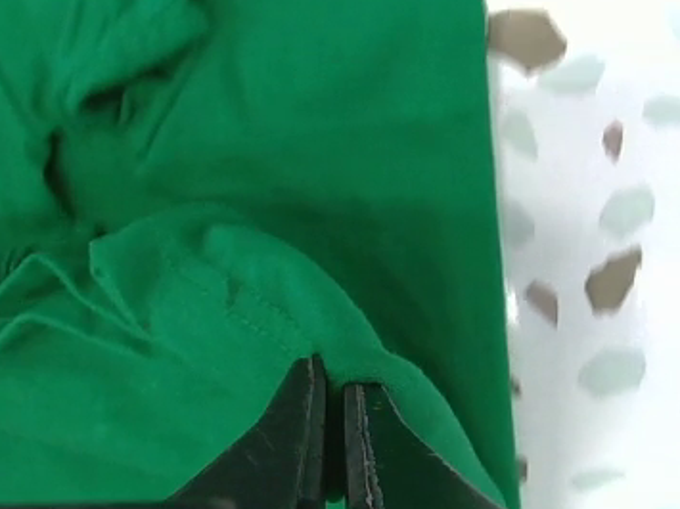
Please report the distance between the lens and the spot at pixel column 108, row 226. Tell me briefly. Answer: The spot at pixel column 108, row 226 sits 23.4cm from the camera.
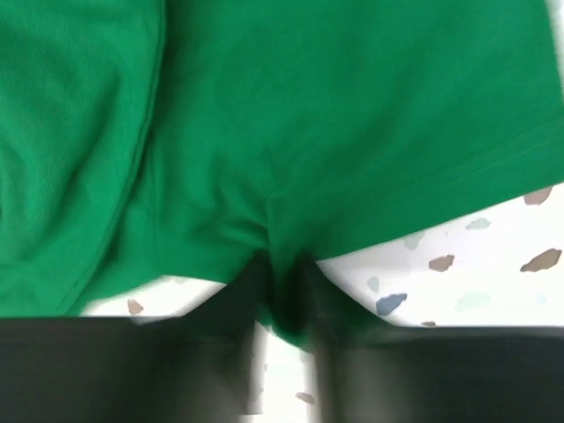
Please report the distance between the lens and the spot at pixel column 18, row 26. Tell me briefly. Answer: The spot at pixel column 18, row 26 sits 11.3cm from the camera.
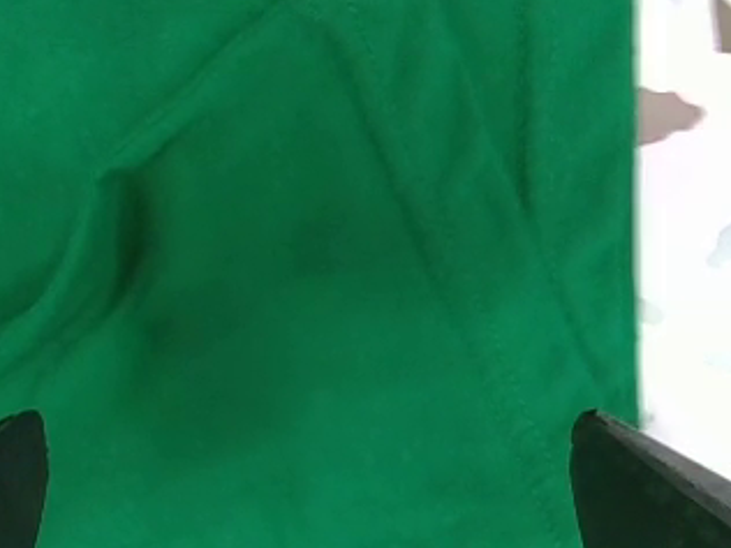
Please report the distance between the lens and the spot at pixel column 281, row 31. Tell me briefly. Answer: The spot at pixel column 281, row 31 sits 16.2cm from the camera.
